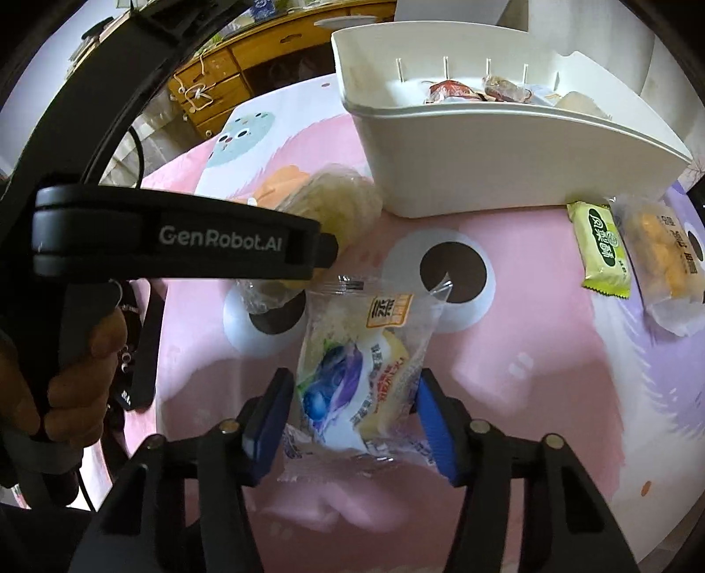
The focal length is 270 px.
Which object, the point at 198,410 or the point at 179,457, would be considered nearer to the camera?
the point at 179,457

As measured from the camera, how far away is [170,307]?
0.626 feet

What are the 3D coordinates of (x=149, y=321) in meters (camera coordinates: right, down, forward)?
(-0.302, 0.026, 0.315)

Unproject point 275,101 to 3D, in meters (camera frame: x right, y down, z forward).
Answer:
(-0.111, -0.286, 0.292)

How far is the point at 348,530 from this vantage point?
0.359 ft

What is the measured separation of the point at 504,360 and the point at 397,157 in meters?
0.117

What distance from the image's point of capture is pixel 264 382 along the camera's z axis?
0.150m

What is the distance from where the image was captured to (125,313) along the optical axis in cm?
35.6

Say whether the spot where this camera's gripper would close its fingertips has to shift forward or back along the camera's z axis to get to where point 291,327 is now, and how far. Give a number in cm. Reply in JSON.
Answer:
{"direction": "forward", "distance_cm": 3.0}

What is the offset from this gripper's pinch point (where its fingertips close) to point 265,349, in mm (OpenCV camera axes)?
(-55, -8, 29)

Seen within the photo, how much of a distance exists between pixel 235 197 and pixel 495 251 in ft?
0.722

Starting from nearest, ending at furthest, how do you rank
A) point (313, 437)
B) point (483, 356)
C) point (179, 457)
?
point (179, 457)
point (313, 437)
point (483, 356)

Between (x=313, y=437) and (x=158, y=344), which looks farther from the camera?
(x=158, y=344)

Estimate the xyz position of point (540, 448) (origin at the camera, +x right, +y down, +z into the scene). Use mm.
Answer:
(59, 46, 61)

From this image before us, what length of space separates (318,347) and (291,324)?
0.172ft

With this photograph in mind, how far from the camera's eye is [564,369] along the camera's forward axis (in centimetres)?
11.5

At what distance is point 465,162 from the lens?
0.115 metres

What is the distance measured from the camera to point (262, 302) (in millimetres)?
147

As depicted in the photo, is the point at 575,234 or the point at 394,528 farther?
the point at 575,234

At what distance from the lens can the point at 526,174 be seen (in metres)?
0.120

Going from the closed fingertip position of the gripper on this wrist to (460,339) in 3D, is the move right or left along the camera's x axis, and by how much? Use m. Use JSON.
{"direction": "right", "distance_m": 0.056}

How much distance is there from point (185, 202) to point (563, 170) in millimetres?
185

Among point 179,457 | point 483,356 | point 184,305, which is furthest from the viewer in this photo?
point 184,305

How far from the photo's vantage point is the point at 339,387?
0.337 ft

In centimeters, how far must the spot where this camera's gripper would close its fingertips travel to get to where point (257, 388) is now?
6.4

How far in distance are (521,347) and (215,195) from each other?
11.19 inches

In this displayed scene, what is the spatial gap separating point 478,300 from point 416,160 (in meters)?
0.083
